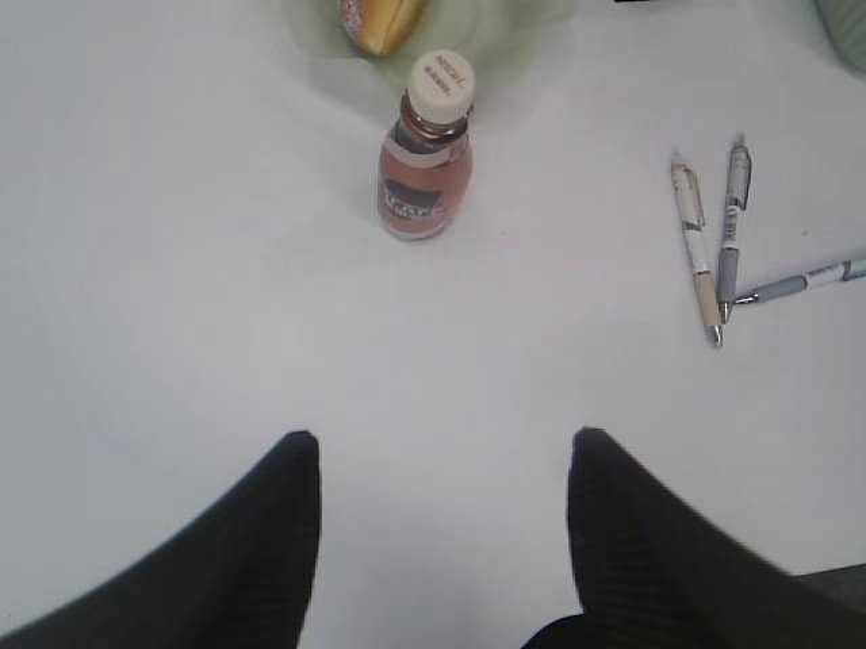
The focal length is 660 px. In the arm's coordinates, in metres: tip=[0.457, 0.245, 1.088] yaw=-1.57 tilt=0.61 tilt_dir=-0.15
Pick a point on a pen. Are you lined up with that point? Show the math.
Pen: at (686, 192)
Going straight down, the gripper lands at: (384, 466)
Gap right in the picture ≈ 0.218 m
Gap up in the picture ≈ 0.201 m
Picture right, in the arm's axes = (cos(yaw), sin(yaw)) = (cos(-1.57), sin(-1.57)) = (0.001, -1.000)
Picture up, in the arm's axes = (-sin(yaw), cos(yaw)) = (1.000, 0.001)
Move = gap right * picture right + gap up * picture up = 0.218 * (0.001, -1.000) + 0.201 * (1.000, 0.001) = (0.201, -0.218) m
New position = tip + move = (0.457, 0.245) + (0.201, -0.218) = (0.658, 0.027) m
Distance to move = sqrt(0.201^2 + (-0.218)^2) = 0.297 m
Lined up (within 0.02 m)? 0.297 >= 0.02, so no
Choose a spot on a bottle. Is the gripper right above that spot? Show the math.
Bottle: at (425, 161)
Going straight down, the gripper lands at: (384, 466)
Gap right in the picture ≈ 0.013 m
Gap up in the picture ≈ 0.164 m
Picture right, in the arm's axes = (cos(yaw), sin(yaw)) = (cos(-1.57), sin(-1.57)) = (0.001, -1.000)
Picture up, in the arm's axes = (-sin(yaw), cos(yaw)) = (1.000, 0.001)
Move = gap right * picture right + gap up * picture up = 0.013 * (0.001, -1.000) + 0.164 * (1.000, 0.001) = (0.164, -0.013) m
New position = tip + move = (0.457, 0.245) + (0.164, -0.013) = (0.621, 0.232) m
Distance to move = sqrt(0.164^2 + (-0.013)^2) = 0.165 m
Lined up (within 0.02 m)? 0.165 >= 0.02, so no
